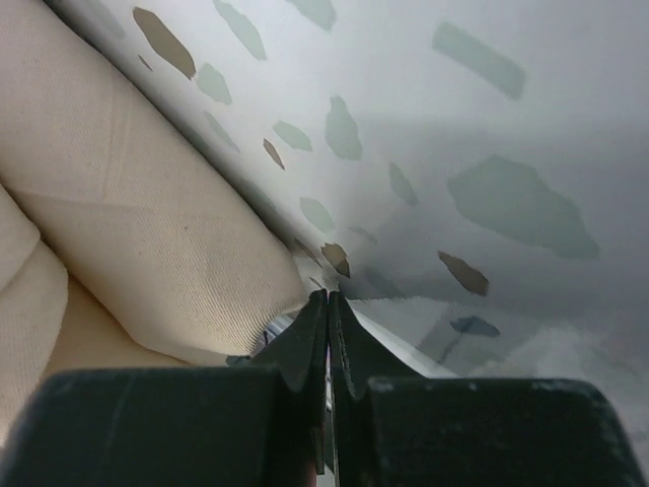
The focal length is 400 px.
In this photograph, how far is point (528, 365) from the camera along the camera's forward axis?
0.263 ft

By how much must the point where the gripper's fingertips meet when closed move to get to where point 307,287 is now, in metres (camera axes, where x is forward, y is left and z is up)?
(0.029, 0.010, 0.001)

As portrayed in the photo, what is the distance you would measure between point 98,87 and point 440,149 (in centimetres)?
11.0

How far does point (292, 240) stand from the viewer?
14.0cm

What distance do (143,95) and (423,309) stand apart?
11.4cm

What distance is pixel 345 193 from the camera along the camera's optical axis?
0.269 feet

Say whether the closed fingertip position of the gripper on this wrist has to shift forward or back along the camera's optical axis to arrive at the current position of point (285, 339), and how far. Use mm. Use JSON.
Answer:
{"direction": "back", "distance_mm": 55}

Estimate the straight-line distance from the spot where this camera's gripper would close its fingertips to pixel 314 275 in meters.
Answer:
0.01

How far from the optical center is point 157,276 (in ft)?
0.39

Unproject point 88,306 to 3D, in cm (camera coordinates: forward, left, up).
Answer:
(13.5, 8.4, -2.0)

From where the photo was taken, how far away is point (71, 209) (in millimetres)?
114

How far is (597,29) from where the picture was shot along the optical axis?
0.03m

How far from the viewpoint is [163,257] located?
0.12 meters

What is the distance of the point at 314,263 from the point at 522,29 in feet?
0.37

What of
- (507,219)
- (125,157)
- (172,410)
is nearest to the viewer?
(172,410)

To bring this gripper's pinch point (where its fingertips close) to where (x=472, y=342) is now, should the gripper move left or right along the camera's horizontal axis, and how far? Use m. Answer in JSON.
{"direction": "right", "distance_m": 0.034}

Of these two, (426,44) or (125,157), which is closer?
(426,44)

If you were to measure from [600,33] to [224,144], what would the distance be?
0.327 ft

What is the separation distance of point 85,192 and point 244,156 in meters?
0.05

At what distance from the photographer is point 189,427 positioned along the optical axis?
3.1 cm

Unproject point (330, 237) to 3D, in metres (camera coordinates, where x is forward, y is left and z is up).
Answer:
(0.109, 0.001, 0.003)

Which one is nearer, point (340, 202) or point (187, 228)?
point (340, 202)

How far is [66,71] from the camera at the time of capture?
0.372 ft

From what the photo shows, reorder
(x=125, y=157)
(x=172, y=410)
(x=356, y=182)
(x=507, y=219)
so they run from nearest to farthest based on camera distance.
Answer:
(x=172, y=410) → (x=507, y=219) → (x=356, y=182) → (x=125, y=157)

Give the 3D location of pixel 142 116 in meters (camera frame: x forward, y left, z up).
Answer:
(0.120, 0.058, 0.041)

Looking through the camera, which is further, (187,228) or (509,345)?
(187,228)

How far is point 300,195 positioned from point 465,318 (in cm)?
4.9
